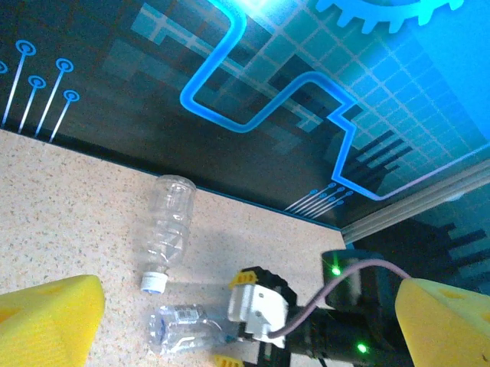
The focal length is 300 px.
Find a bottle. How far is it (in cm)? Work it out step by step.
Pixel: (167, 222)
Opposite edges: (151, 293), (179, 176)
Apparent size = √((179 − 151)² + (293 − 176)²) = 120 px
Actual size ≈ 16.2 cm
Depth = focal length × actual size / apparent size = 300 × 16.2 / 120 = 40.5 cm
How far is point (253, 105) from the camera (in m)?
0.433
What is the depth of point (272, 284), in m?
0.406
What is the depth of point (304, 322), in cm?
34.9
